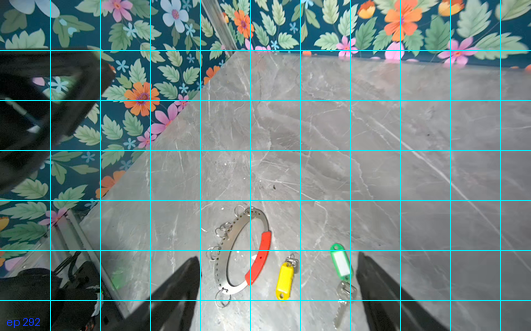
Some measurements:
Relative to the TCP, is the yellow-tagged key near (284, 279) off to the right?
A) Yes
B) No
A) Yes
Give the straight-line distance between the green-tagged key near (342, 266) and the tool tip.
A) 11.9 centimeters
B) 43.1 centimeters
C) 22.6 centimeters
C) 22.6 centimeters
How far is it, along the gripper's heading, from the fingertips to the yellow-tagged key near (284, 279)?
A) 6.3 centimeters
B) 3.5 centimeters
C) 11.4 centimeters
C) 11.4 centimeters
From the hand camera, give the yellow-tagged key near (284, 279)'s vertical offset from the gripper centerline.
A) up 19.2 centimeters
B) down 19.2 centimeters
B) down 19.2 centimeters
